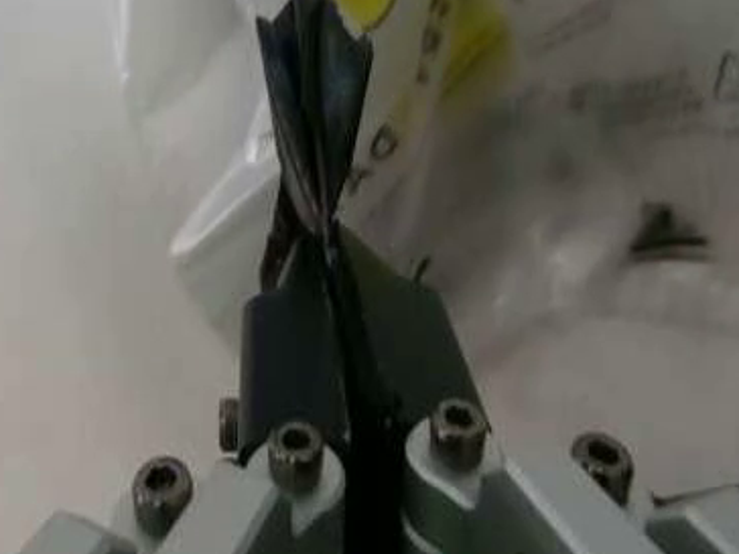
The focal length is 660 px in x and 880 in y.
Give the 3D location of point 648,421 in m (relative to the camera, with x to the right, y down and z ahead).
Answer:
(0.190, 0.075, 0.495)

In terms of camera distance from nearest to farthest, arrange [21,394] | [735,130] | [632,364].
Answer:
[735,130], [632,364], [21,394]

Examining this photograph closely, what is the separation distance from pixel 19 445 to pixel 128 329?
0.215 meters

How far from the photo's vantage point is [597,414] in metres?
0.499

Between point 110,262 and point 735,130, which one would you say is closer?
point 735,130

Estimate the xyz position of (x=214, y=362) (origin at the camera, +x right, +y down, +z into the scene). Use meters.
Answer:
(-0.133, 0.054, 0.546)

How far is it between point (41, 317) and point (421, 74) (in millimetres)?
390

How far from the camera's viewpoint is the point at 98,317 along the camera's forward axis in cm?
55.0

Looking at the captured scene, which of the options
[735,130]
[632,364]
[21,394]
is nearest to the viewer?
[735,130]

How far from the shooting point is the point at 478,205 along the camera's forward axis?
0.435 m

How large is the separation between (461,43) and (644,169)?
0.352 feet

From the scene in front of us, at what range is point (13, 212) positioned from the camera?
518 millimetres

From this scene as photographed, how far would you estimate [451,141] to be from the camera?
415 millimetres

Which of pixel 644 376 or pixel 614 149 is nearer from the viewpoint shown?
pixel 614 149

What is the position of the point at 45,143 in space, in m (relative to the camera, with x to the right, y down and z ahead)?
(-0.255, -0.079, 0.483)

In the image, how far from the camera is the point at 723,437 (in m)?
0.493

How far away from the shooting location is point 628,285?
15.94 inches

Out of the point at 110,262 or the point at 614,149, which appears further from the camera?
the point at 110,262

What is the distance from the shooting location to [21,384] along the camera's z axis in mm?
607

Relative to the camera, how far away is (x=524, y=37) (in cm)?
36.3

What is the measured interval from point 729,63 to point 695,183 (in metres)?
0.047

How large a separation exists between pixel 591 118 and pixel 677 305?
0.092m

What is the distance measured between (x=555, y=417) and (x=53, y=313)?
16.67 inches
